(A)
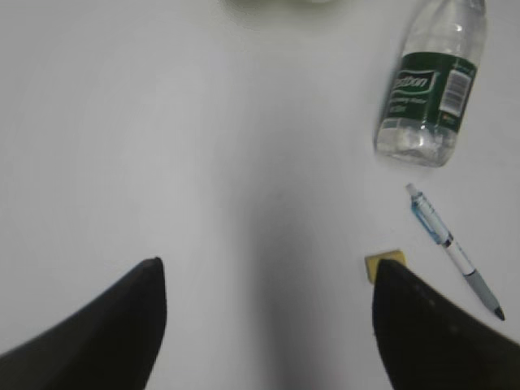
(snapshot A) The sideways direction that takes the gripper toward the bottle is right.
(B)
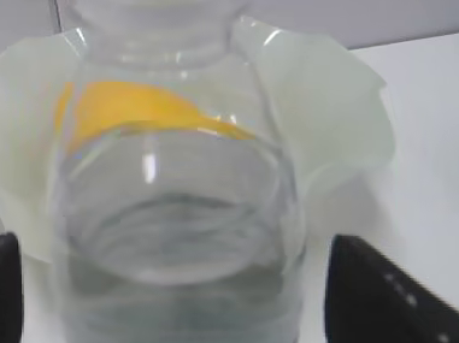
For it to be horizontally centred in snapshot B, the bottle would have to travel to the right.
